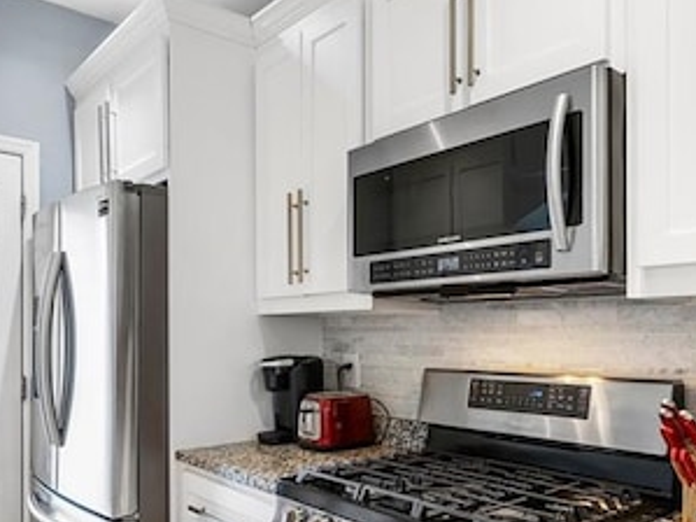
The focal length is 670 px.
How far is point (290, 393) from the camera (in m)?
2.463
